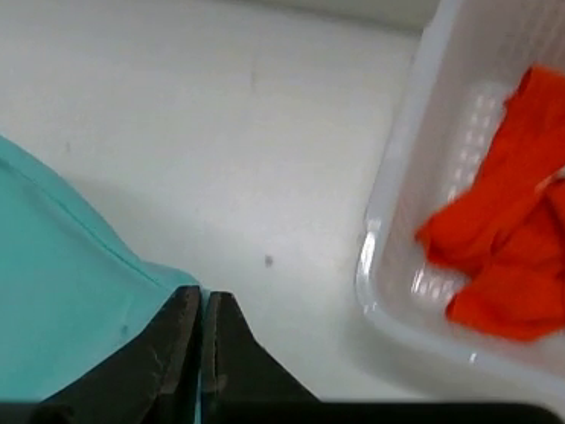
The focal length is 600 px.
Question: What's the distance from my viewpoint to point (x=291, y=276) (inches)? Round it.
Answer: 19 inches

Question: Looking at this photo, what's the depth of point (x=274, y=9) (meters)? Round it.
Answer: 0.54 meters

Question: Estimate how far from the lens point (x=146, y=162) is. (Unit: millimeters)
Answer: 512 millimeters

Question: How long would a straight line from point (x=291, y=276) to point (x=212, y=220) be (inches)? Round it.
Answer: 3 inches

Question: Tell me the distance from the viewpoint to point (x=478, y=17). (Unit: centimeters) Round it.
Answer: 44 centimeters

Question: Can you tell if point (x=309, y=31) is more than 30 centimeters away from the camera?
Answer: yep

